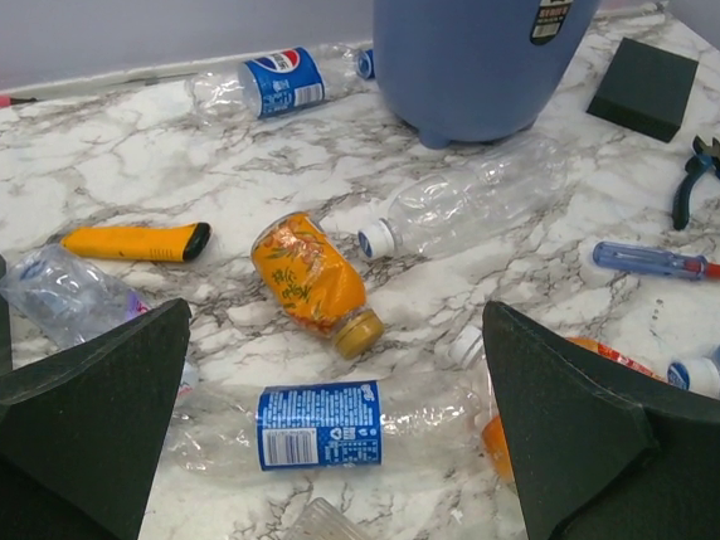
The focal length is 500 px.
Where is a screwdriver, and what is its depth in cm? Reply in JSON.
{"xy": [637, 259], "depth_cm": 44.6}
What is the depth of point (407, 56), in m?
0.470
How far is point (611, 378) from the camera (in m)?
0.087
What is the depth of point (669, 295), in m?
0.443
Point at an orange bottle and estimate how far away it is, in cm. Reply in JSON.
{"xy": [316, 285], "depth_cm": 37.3}
